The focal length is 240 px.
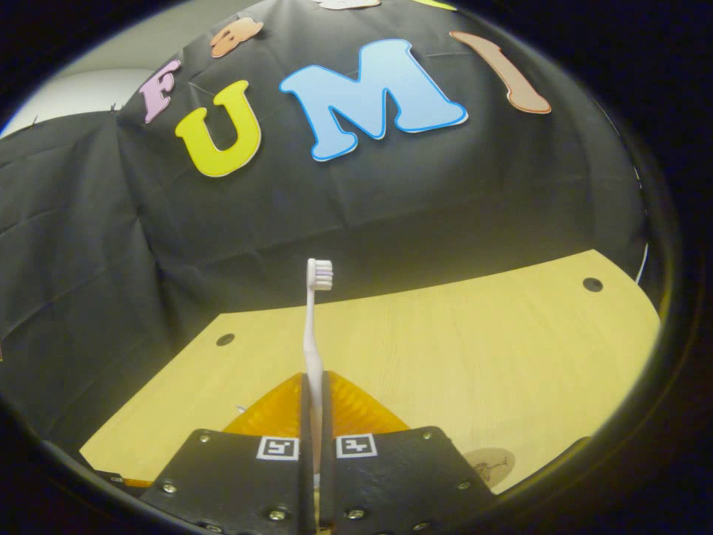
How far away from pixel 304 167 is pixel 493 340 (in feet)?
1.711

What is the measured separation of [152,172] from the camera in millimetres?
548

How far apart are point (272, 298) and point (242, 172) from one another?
0.410 metres

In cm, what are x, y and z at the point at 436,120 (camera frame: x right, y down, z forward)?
(17.2, -32.1, 36.2)

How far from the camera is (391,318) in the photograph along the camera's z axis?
0.422 m

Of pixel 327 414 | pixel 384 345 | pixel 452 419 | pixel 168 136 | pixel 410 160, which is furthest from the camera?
pixel 168 136

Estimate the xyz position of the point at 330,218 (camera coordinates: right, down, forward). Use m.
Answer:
(-0.055, -0.126, 0.523)

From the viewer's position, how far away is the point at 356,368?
316 millimetres

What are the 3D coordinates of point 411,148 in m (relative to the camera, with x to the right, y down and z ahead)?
(0.118, -0.262, 0.409)

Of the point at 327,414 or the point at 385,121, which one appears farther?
the point at 385,121

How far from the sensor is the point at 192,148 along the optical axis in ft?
1.625

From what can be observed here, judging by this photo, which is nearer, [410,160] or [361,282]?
[410,160]

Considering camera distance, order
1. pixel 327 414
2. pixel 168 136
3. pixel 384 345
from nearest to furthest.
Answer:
pixel 327 414
pixel 384 345
pixel 168 136

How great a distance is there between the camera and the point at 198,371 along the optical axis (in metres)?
0.340

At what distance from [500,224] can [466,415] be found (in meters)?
0.403

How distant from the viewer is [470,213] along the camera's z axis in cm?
43.5

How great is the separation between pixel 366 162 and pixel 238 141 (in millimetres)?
343

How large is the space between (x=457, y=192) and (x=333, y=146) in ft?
0.899

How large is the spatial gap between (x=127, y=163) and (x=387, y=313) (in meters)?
1.155

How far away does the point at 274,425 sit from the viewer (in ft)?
0.241

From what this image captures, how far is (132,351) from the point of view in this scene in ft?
1.591

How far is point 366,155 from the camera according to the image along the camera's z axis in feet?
1.449
